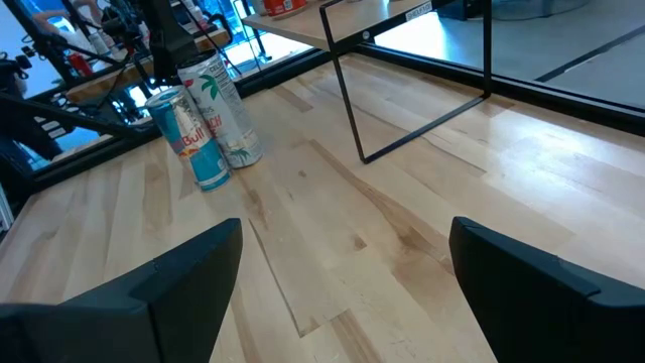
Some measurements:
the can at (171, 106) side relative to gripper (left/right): Left
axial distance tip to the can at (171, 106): 30 cm
